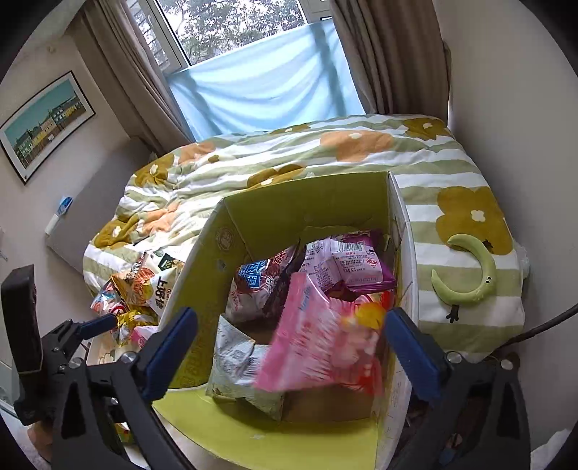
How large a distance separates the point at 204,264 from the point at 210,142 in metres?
1.193

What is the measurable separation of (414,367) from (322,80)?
142.6cm

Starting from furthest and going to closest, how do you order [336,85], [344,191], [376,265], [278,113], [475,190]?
[278,113] > [336,85] > [475,190] > [344,191] > [376,265]

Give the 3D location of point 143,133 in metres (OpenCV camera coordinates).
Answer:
(-1.072, -0.823, 1.207)

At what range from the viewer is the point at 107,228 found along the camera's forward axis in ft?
2.981

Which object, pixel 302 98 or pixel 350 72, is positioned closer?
pixel 350 72

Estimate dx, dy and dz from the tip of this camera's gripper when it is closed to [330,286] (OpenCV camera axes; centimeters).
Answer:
(4.2, 0.6, 9.8)

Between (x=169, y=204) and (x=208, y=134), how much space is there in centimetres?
74.6

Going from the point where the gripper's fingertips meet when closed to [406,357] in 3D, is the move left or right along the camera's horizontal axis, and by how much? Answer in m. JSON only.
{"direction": "right", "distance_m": 0.052}

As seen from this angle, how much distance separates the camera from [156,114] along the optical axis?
108.6 cm

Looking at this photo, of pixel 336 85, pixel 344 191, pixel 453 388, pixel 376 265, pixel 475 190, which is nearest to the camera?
pixel 453 388

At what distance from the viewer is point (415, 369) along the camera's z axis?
7.1cm

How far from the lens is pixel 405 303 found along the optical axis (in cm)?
15.7

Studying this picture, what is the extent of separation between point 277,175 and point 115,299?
698 mm

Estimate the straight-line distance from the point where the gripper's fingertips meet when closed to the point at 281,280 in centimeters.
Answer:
13.3

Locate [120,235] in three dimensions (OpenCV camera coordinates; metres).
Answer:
(-0.876, -0.056, 0.906)

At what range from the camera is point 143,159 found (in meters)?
1.297

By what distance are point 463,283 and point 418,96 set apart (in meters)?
1.060

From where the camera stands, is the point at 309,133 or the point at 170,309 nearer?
the point at 170,309

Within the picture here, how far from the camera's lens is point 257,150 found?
994 millimetres

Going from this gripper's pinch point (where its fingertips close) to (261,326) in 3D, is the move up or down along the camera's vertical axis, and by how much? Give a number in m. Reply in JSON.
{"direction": "down", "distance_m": 0.069}

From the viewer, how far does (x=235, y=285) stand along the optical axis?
0.283 metres

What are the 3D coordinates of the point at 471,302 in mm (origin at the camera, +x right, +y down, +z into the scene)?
(391, 122, 344)

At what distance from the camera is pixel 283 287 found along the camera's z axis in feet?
0.857

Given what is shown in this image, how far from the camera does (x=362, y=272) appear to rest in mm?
212

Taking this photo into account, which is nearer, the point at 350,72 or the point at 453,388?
the point at 453,388

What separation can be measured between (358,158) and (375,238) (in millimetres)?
594
